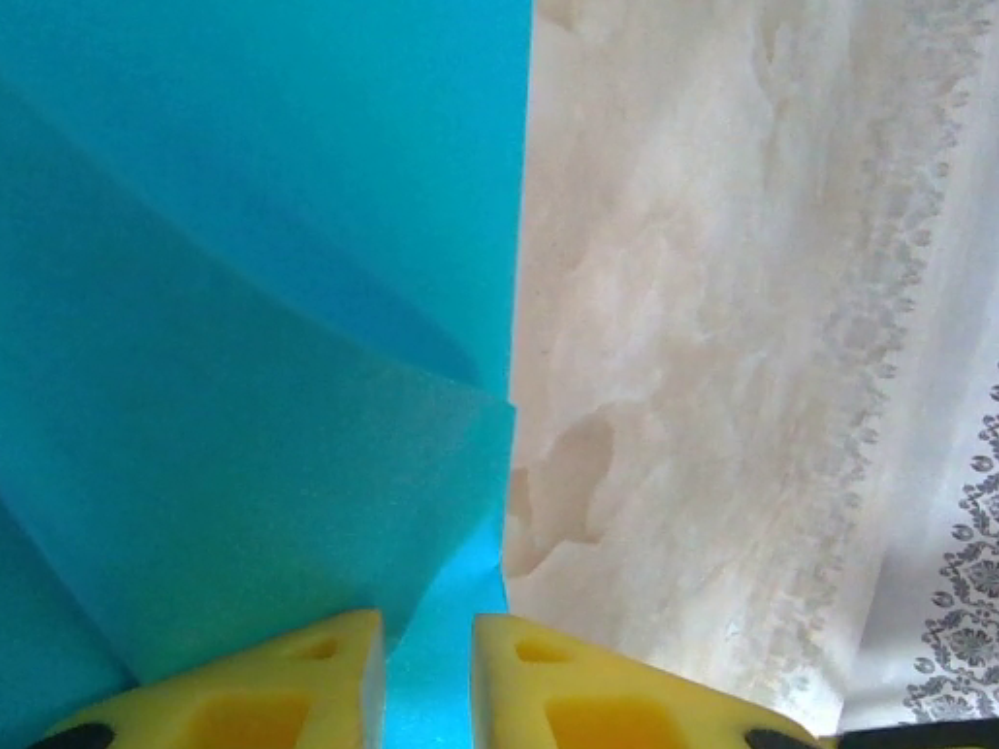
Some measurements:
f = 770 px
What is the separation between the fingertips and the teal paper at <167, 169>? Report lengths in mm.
~64 mm
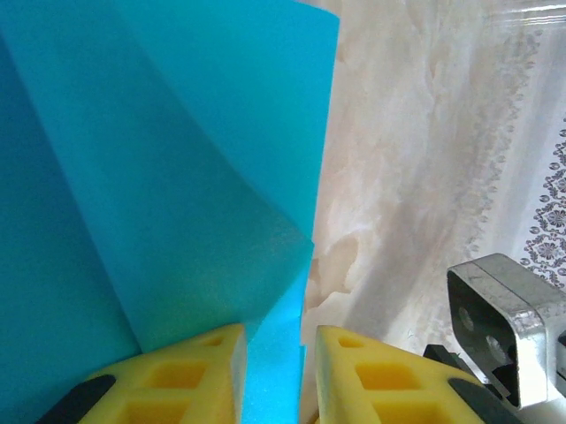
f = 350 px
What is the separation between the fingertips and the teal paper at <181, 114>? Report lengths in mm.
~63 mm
